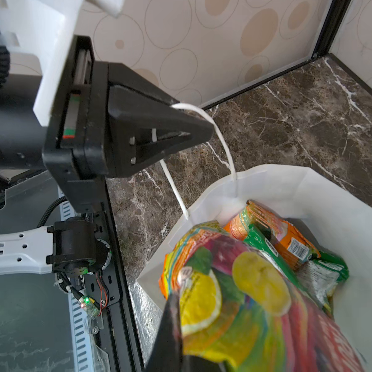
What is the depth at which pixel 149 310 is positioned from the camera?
1.371 feet

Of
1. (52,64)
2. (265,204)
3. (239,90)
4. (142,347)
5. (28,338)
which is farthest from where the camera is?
(239,90)

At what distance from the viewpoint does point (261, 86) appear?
23.39 inches

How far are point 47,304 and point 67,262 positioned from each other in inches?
8.20

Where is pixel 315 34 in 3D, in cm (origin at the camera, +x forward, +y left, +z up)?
(60.4, -37.3, 41.0)

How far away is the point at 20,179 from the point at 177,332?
72.6cm

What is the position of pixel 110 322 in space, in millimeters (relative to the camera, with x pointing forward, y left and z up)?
(423, 154, -261)

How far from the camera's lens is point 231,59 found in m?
0.566

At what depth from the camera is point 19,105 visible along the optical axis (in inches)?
4.58

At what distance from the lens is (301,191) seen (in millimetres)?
237

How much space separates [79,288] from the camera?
1.470 ft

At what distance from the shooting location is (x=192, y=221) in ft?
0.717

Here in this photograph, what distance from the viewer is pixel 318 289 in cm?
26.4

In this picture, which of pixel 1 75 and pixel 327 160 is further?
pixel 327 160

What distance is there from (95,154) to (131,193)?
43.7cm

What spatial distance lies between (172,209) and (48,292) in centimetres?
32.6

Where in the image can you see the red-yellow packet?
(256, 299)

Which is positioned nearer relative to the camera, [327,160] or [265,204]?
[265,204]
